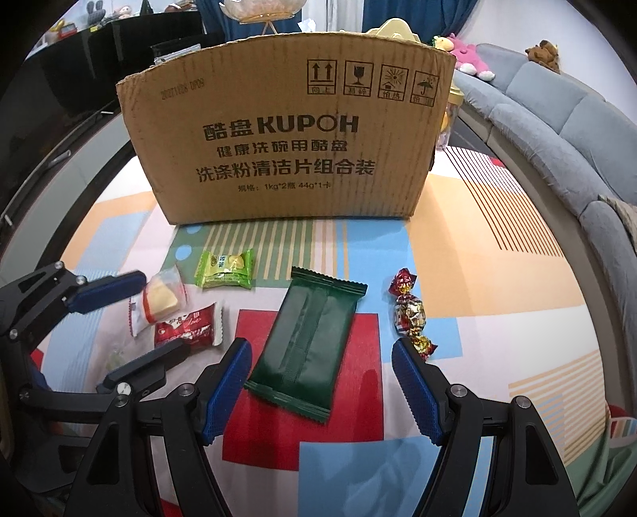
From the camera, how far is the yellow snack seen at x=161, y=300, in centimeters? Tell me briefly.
It's roughly 15.7cm from the lens.
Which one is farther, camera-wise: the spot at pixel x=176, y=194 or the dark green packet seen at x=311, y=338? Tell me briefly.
The spot at pixel x=176, y=194 is deeper.
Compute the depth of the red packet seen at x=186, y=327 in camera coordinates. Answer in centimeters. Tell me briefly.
I'd say 13.8cm.
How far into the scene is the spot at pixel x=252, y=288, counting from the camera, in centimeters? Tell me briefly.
The camera is 17.7cm from the spot at pixel x=252, y=288.
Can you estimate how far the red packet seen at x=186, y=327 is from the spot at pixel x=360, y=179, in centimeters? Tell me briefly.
My estimate is 16.2cm.
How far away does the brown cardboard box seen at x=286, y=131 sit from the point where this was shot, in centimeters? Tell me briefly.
The depth is 14.0cm.
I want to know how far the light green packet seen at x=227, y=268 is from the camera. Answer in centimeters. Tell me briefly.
Roughly 17.0cm.
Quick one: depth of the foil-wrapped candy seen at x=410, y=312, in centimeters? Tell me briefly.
The foil-wrapped candy seen at x=410, y=312 sits about 14.5cm away.
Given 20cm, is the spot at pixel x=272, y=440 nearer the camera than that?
yes
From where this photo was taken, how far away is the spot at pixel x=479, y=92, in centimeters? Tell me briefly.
Close to 84.1cm.
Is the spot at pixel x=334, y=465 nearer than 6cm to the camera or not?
no
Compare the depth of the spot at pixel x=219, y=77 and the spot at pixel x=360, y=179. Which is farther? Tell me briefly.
I'd go with the spot at pixel x=360, y=179.
